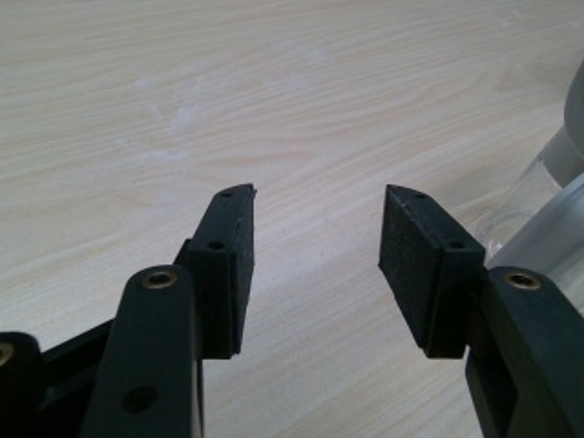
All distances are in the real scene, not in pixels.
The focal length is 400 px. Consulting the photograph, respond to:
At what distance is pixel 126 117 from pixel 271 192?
111 millimetres

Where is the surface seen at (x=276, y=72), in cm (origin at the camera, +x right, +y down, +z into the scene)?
(-1.3, -11.8, 31.7)

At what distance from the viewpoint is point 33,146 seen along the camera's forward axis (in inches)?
9.25

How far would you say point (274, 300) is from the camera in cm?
19.5

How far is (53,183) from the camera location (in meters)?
0.221

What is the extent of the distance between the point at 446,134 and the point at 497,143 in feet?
0.133

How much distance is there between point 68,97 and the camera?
0.871 ft

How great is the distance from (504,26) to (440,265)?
46.2 cm

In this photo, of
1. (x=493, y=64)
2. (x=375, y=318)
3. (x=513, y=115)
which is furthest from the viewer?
(x=493, y=64)

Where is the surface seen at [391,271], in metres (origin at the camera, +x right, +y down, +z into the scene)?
(0.028, 0.014, 0.110)

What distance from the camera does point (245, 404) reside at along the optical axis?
0.165 m

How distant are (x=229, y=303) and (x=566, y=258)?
13.6 cm

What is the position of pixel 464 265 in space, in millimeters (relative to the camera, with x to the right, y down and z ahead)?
(35, 9, 80)

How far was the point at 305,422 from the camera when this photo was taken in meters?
0.163

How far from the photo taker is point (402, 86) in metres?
0.328

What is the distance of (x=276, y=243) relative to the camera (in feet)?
0.707

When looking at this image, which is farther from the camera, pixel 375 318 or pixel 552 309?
pixel 375 318

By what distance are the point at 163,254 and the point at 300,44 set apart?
237 mm

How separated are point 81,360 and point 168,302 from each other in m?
0.018

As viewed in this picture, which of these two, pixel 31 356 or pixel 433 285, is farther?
pixel 433 285

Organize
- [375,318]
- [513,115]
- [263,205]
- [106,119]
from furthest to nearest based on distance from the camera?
[513,115] > [106,119] > [263,205] > [375,318]

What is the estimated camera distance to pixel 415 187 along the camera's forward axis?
25.7 cm

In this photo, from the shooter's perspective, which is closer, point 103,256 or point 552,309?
point 552,309
